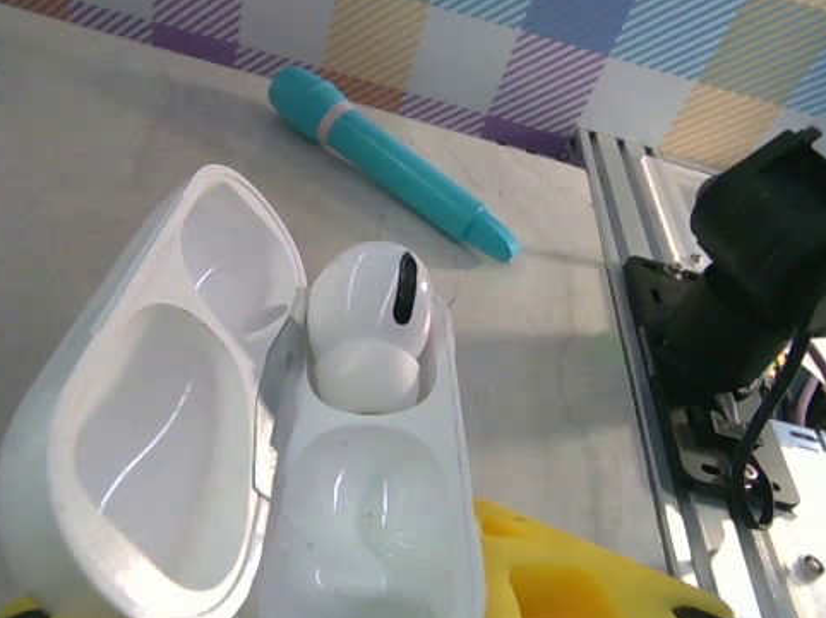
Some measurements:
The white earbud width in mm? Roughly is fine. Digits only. 14
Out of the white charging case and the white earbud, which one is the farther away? white earbud
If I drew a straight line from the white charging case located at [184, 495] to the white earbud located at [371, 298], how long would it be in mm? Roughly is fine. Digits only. 32
